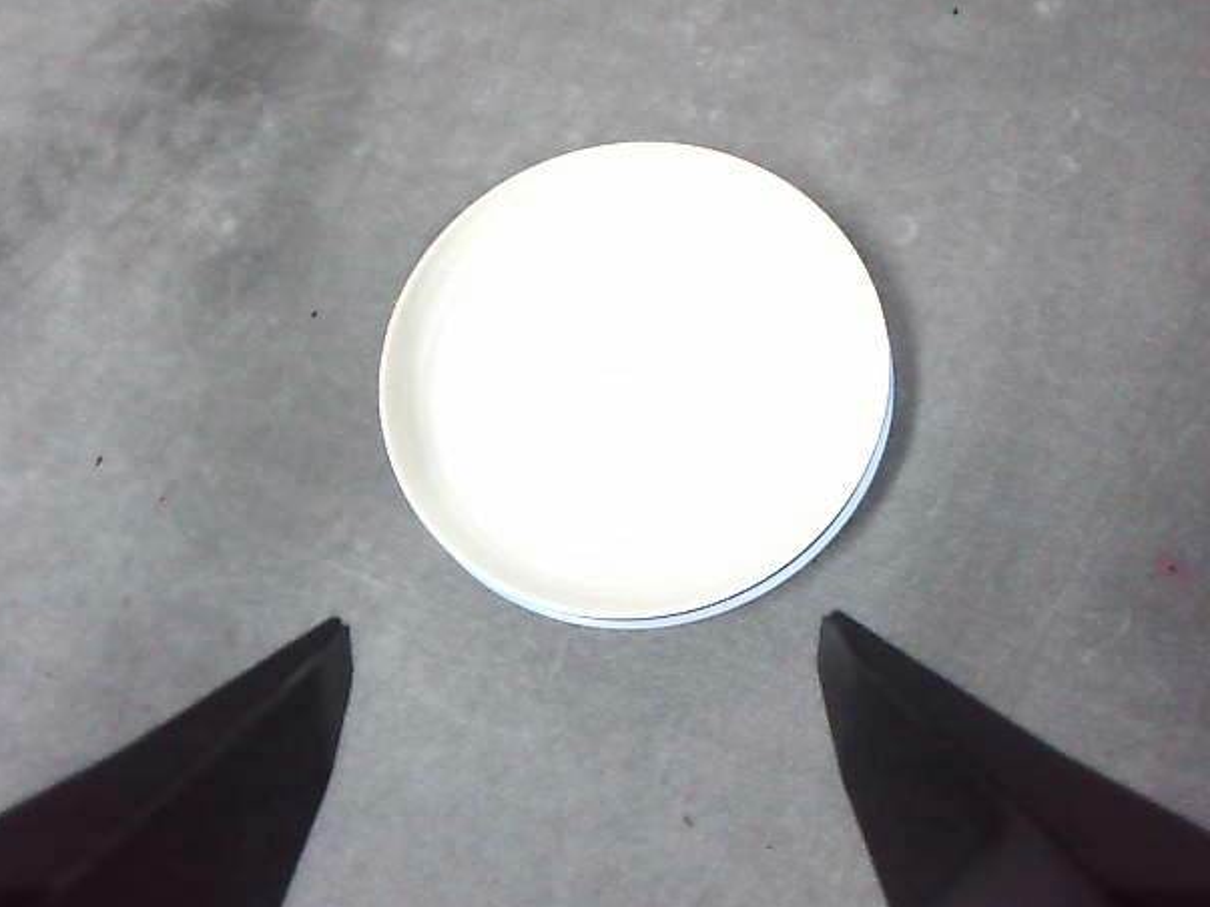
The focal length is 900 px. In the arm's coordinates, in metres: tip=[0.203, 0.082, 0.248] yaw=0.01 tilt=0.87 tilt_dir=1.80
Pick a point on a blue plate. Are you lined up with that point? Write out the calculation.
Blue plate: at (865, 468)
Where the gripper would land if it went straight down: (743, 801)
Gap right in the image ≈ 0.056 m
Gap up in the image ≈ 0.110 m
Image right, in the arm's axes = (cos(yaw), sin(yaw)) = (cos(0.01), sin(0.01)) = (1.000, 0.010)
Image up, in the arm's axes = (-sin(yaw), cos(yaw)) = (-0.010, 1.000)
Move = gap right × image right + gap up × image up = 0.056 × (1.000, 0.010) + 0.110 × (-0.010, 1.000) = (0.055, 0.111) m
Target = tip + move = (0.203, 0.082) + (0.055, 0.111) = (0.258, 0.193) m
Distance to move = √(0.055² + 0.111²) = 0.124 m
Lined up (within 0.02 m)? 0.124 ≥ 0.02, so no
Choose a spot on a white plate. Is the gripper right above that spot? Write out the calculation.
White plate: at (639, 372)
Where the gripper would land if it went straight down: (743, 801)
Gap right in the image ≈ -0.030 m
Gap up in the image ≈ 0.171 m
Image right, in the arm's axes = (cos(yaw), sin(yaw)) = (cos(0.01), sin(0.01)) = (1.000, 0.010)
Image up, in the arm's axes = (-sin(yaw), cos(yaw)) = (-0.010, 1.000)
Move = gap right × image right + gap up × image up = -0.030 × (1.000, 0.010) + 0.171 × (-0.010, 1.000) = (-0.032, 0.171) m
Target = tip + move = (0.203, 0.082) + (-0.032, 0.171) = (0.171, 0.253) m
Distance to move = √((-0.032)² + 0.171²) = 0.174 m
Lined up (within 0.02 m)? 0.174 ≥ 0.02, so no
